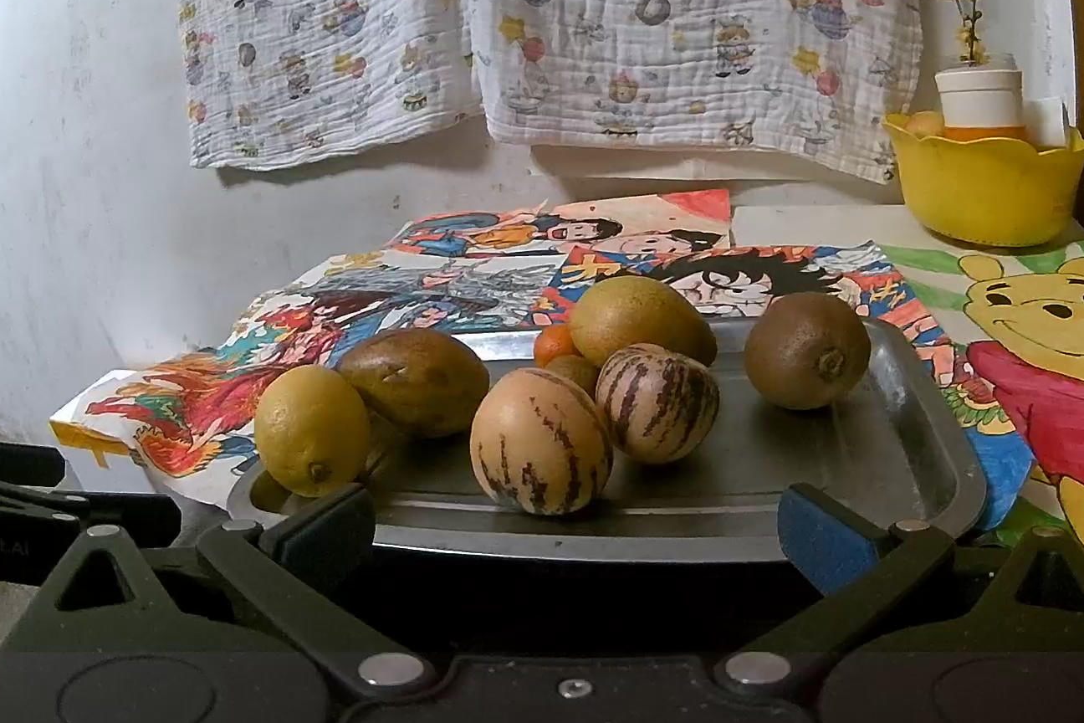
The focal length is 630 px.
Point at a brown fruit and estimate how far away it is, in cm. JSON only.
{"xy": [415, 379], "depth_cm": 27.7}
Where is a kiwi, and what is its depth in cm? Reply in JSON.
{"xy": [808, 362], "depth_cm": 24.9}
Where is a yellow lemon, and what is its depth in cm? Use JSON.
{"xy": [312, 429], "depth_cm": 24.1}
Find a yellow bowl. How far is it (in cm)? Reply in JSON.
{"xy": [988, 189], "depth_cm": 40.8}
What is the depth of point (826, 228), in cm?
55.3
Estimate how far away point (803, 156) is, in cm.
59.3
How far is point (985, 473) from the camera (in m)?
0.186
